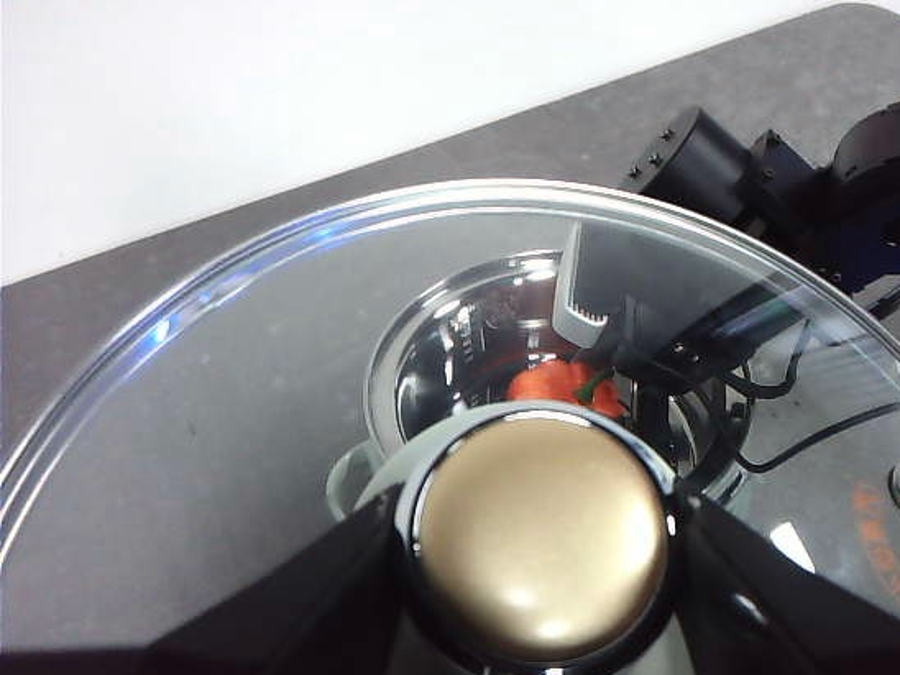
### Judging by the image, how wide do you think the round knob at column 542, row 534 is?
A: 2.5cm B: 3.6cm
B

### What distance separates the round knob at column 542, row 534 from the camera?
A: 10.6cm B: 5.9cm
A

